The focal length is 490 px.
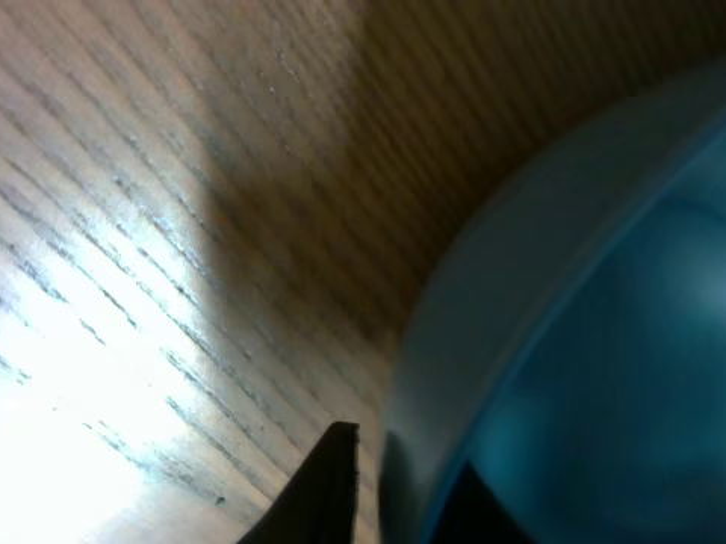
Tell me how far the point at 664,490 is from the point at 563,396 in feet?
0.16

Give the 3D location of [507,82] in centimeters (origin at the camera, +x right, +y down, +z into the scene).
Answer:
(3.1, -4.1, 10.5)

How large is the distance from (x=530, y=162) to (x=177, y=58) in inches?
2.97

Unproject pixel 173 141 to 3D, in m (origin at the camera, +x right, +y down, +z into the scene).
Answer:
(-0.037, -0.026, 0.096)

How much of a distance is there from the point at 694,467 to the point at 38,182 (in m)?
0.18

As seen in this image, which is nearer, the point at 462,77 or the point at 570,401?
the point at 462,77

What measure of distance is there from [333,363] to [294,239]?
0.03 metres

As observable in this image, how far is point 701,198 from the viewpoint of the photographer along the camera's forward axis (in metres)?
0.11

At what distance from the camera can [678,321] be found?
4.92 inches

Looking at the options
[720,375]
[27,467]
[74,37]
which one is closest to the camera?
[74,37]

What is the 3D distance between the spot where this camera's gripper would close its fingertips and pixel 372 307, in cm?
3.2

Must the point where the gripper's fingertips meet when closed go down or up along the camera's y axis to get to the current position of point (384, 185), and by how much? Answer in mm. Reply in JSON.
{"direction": "up", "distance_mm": 53}

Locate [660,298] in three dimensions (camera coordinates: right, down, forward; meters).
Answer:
(0.076, 0.007, 0.122)

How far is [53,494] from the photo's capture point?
0.11 m

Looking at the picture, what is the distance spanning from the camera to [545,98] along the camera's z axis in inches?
4.25

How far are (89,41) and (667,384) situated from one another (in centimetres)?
15.6

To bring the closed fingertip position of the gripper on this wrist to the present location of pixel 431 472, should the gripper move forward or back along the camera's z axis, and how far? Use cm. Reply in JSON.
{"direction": "back", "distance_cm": 2.7}

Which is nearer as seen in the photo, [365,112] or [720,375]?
[365,112]

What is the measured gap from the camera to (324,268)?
0.11m

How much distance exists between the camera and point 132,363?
10.8 centimetres

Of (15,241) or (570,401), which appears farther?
(570,401)

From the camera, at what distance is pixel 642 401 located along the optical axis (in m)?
0.13

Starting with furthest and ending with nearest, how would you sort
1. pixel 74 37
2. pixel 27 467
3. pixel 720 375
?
pixel 720 375, pixel 27 467, pixel 74 37

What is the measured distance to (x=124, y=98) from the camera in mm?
93

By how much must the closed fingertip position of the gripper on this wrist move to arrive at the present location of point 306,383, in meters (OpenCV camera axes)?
(-0.015, -0.008, 0.022)

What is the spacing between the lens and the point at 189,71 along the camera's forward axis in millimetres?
94

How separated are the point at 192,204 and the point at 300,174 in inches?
0.89
